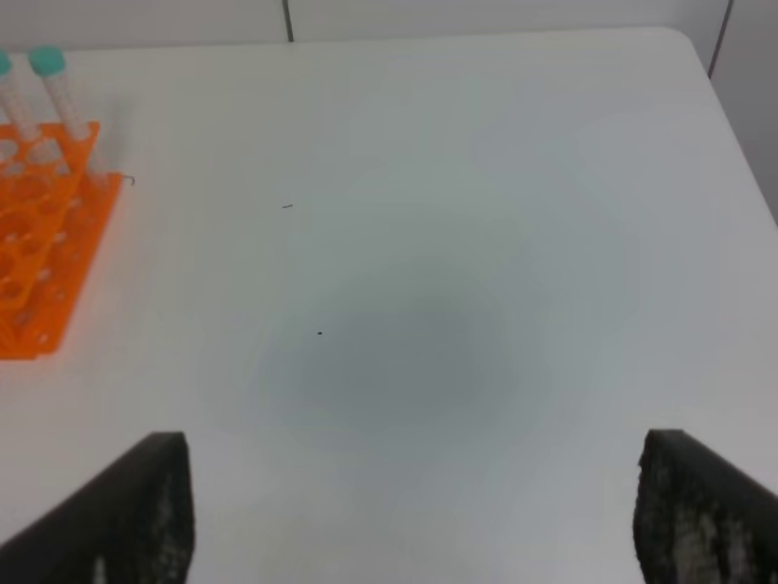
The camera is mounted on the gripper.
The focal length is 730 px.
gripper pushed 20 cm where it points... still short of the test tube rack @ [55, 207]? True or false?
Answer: True
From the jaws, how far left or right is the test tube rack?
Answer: Left 22.0 cm
